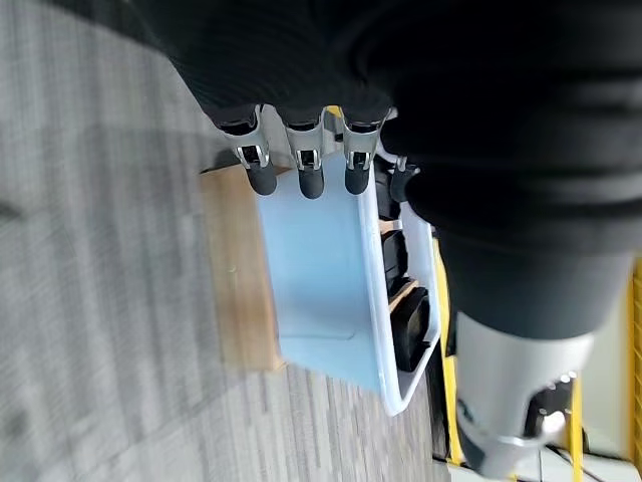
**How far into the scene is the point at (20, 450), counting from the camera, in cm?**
38.2 cm

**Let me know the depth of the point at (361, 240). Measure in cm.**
42.0 cm

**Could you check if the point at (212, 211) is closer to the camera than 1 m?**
Yes

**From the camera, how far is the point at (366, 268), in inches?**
16.7 in

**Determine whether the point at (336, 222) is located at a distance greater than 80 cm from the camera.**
No

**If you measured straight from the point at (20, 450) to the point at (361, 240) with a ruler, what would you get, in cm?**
50.1 cm

